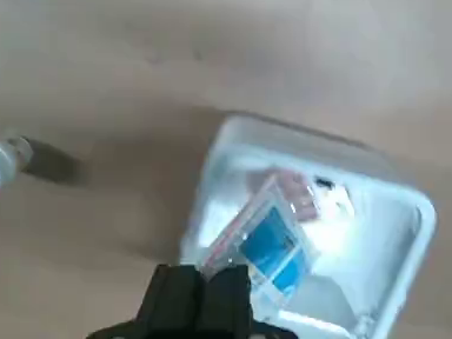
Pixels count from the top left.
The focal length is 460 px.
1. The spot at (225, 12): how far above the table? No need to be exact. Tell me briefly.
The spot at (225, 12) is 0 cm above the table.
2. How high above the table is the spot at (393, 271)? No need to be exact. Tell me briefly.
Measured up from the table, the spot at (393, 271) is at 11 cm.
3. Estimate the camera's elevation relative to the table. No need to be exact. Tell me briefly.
The camera is 38 cm above the table.
